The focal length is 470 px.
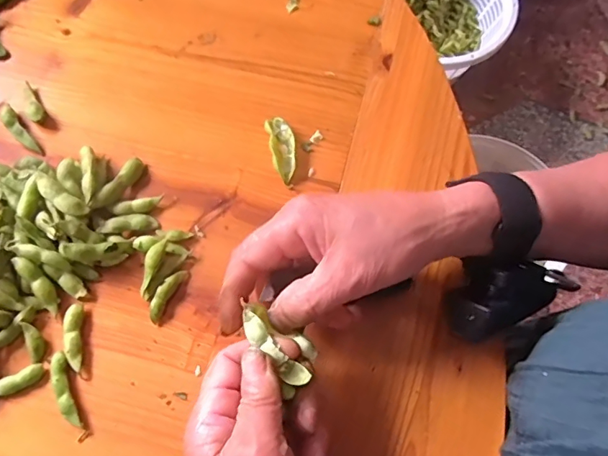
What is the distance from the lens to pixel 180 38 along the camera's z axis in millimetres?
396

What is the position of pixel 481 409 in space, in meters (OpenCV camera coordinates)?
(0.113, 0.116, 0.303)

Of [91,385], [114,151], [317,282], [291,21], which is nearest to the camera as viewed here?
[317,282]

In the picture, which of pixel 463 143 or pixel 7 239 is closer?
pixel 7 239

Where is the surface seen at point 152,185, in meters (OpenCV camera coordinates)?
(-0.113, -0.031, 0.345)

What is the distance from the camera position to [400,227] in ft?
0.83

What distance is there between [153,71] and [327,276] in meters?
0.24

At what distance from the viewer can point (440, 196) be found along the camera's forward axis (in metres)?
0.27

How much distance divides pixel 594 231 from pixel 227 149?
0.25m

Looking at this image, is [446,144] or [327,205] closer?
[327,205]

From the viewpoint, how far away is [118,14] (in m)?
0.40

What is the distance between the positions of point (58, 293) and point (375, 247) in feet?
0.70

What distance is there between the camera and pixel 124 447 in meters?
0.28

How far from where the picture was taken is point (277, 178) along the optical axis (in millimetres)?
352

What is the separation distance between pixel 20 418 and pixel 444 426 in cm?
26.6

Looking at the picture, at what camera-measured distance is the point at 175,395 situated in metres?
0.29

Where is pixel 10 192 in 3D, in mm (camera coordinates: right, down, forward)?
(-206, -25, 322)

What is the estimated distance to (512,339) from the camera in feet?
1.13

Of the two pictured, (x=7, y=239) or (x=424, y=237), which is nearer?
(x=424, y=237)

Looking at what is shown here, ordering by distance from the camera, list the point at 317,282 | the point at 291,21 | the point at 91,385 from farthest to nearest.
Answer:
1. the point at 291,21
2. the point at 91,385
3. the point at 317,282

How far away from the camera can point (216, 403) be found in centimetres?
23.5

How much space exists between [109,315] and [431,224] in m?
0.21

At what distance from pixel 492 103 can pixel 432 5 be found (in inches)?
12.77
